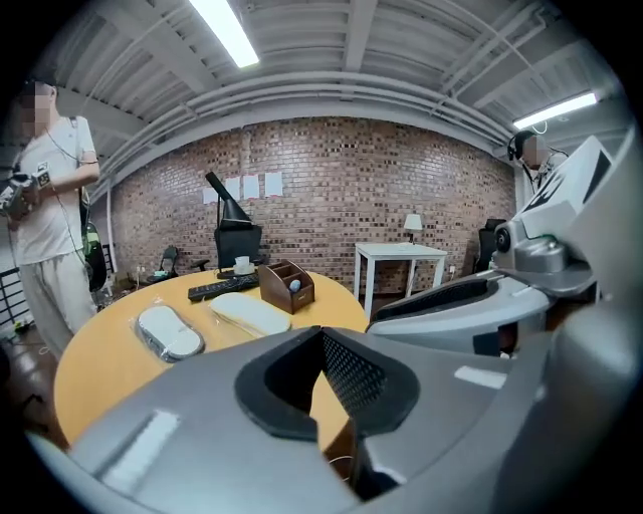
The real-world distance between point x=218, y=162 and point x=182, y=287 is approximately 6.3ft.
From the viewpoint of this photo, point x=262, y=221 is 5.8ft away.
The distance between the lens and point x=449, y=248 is 5.9ft.
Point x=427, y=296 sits 0.4ft from the camera.
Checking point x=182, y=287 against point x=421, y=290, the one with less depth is point x=182, y=287.
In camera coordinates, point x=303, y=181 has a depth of 5.5ft.
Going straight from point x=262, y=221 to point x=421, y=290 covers 7.8ft.
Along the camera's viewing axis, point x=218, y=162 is 5.3ft out.
